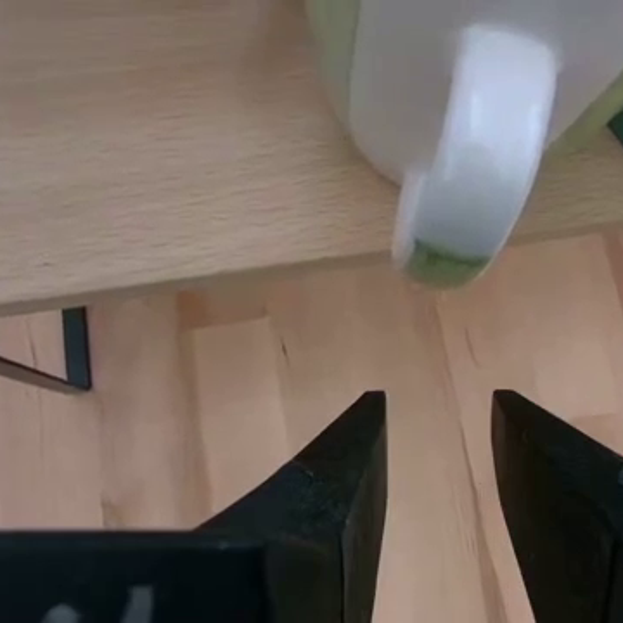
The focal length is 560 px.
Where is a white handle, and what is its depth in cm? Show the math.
Position in the image: (462, 196)
Edges: (429, 282), (525, 36)
Size in the image = √((525 − 429)² + (282 − 36)²) = 264 px
True size ≈ 4.2 cm
Distance from the camera = focal length × true size ÷ size in the image = 560 × 4.2 ÷ 264 = 8.9 cm
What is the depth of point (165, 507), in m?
0.27
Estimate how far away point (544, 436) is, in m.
0.08
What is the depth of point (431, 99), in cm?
10.1
